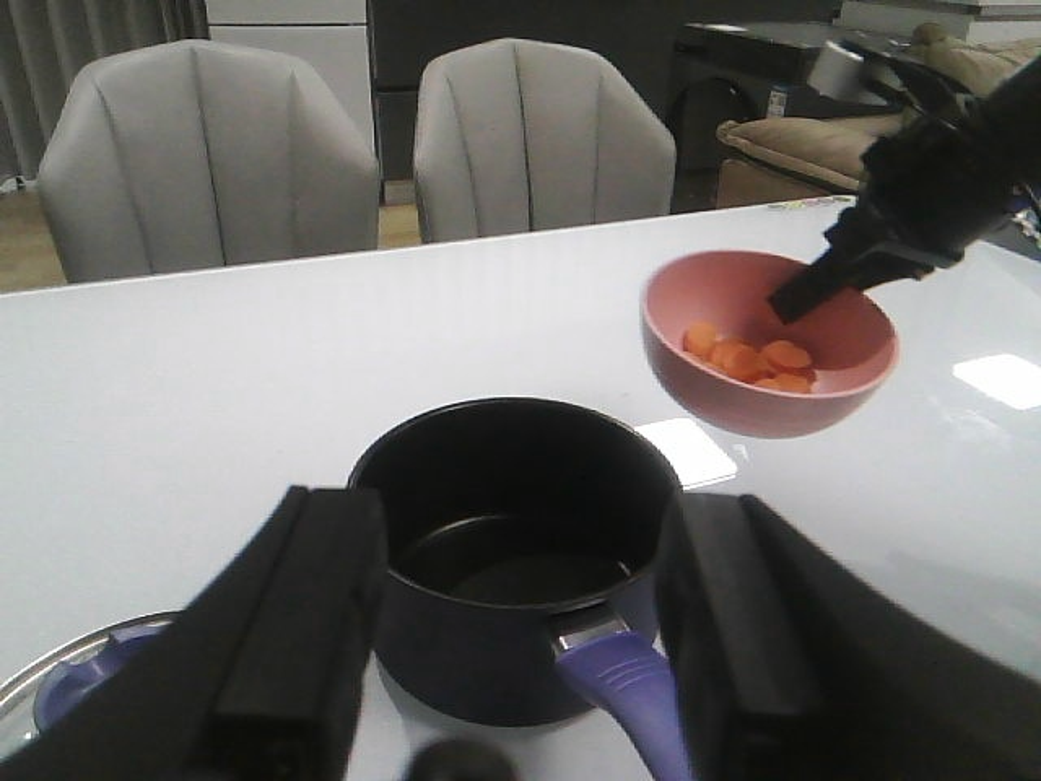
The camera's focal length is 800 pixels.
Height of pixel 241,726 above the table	10.7 in
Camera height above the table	13.2 in
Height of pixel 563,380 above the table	0.0 in
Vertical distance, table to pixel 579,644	3.0 in
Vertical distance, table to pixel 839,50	11.2 in
